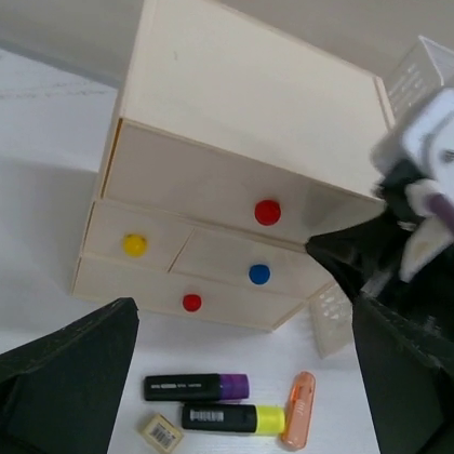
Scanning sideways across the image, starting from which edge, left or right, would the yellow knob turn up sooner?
left

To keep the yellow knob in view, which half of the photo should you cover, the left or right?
right

